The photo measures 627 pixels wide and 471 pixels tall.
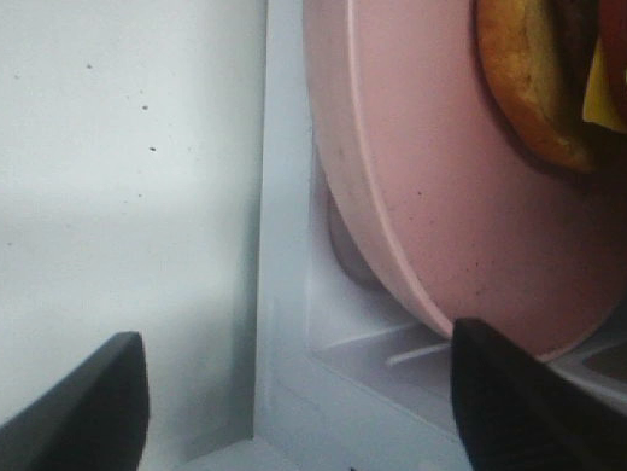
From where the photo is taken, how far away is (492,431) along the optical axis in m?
0.10

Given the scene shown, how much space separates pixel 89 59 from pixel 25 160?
0.112ft

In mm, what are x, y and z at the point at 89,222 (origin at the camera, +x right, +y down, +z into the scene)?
(-68, -4, 182)

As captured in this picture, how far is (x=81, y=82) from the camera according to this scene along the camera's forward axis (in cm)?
17.2

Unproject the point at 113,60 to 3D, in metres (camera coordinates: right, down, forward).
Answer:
(-0.060, -0.052, 0.177)

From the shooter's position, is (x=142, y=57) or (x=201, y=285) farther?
(x=201, y=285)

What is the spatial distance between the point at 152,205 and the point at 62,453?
12.1 cm

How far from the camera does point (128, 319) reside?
0.20 m

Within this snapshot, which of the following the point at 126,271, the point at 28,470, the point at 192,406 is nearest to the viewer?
the point at 28,470

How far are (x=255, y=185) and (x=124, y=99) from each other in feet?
0.19

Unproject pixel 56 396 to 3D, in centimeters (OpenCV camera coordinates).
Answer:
(-3.6, 2.2, 8.5)

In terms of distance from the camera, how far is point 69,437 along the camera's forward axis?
83 millimetres

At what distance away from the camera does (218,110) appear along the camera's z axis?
0.20 m

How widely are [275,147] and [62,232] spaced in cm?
7.1

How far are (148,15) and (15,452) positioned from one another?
0.475ft

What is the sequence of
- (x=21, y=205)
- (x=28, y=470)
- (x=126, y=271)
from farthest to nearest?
1. (x=126, y=271)
2. (x=21, y=205)
3. (x=28, y=470)

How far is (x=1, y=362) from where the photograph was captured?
175 millimetres

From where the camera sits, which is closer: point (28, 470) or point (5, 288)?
point (28, 470)

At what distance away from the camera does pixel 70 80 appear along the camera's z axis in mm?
170

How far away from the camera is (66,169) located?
17.4cm

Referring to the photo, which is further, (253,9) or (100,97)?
(253,9)

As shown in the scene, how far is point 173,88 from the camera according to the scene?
0.19m

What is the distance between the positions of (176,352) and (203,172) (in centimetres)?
6.3
